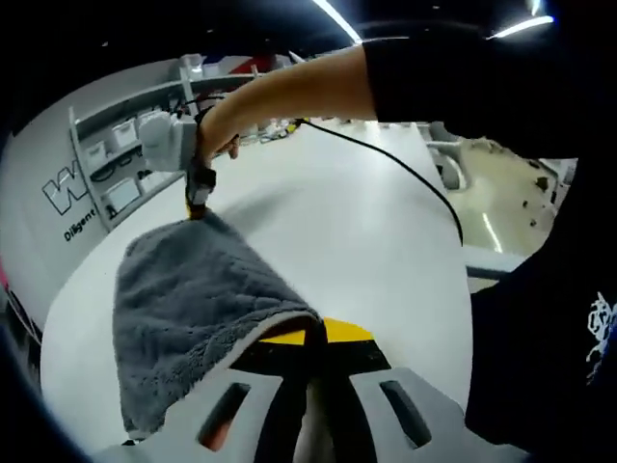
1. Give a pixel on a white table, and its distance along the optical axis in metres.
x=347, y=241, 0.193 m
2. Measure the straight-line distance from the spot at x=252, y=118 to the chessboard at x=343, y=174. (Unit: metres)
There isn't a chessboard in this view.
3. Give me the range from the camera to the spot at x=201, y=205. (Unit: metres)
~0.282 m
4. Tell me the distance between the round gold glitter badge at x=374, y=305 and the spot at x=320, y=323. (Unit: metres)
No round gold glitter badge in view, so I can't say.
